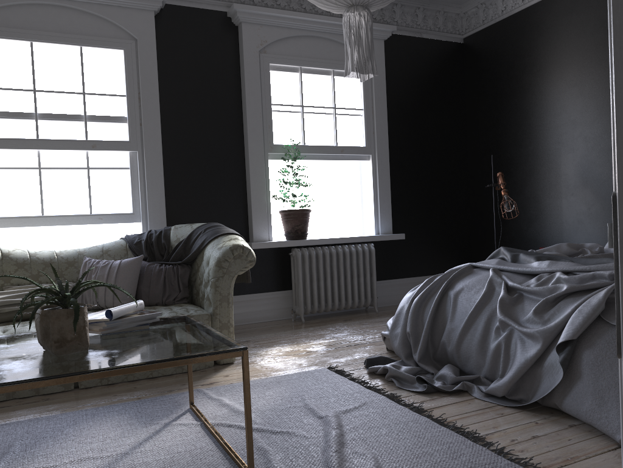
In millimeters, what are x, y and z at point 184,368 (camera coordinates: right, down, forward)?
(-959, 928, 4059)

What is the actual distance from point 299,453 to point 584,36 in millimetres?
5429

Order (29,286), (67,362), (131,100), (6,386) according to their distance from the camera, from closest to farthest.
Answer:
(6,386) < (67,362) < (29,286) < (131,100)

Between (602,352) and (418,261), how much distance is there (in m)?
4.48

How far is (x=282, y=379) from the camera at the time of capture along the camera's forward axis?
12.3 ft

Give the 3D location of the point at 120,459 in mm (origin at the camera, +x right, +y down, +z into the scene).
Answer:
(-896, 1005, 2525)

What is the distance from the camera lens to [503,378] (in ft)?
10.0

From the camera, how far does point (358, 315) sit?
247 inches

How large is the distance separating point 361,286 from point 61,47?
13.0 feet

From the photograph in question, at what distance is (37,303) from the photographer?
2.29 metres

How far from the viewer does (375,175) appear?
669cm

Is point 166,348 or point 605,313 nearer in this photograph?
point 166,348

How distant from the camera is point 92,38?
5.26 m

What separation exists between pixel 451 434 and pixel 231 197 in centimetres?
398

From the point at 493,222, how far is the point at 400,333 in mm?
3779

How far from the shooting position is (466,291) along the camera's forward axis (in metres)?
3.71

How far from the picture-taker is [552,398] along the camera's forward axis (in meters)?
2.83

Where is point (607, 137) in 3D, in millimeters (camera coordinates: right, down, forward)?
(3064, -1110, 5584)

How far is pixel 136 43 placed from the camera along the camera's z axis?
5453 millimetres

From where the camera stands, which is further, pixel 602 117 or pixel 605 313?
pixel 602 117

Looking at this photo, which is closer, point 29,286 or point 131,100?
point 29,286

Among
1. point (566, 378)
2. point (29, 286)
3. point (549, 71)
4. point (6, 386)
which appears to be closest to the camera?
point (6, 386)

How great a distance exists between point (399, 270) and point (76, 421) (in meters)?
4.66
